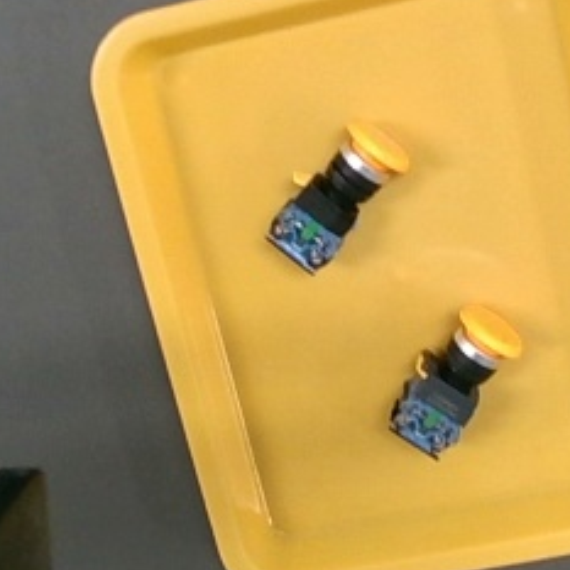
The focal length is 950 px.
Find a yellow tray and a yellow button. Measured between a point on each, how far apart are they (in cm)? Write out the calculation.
Yellow tray: pixel (468, 42), depth ≈ 50.0 cm
Yellow button: pixel (485, 324), depth ≈ 50.1 cm
Difference in the image plane ≈ 14.9 cm
Depth difference = 50.1 - 50.0 = 0.1 cm
Total distance = √(difference in the image plane² + depth difference²) = √(14.9² + 0.1²) = 14.9 cm
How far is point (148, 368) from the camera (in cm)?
54.5
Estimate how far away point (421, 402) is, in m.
0.500
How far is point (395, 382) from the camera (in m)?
0.534
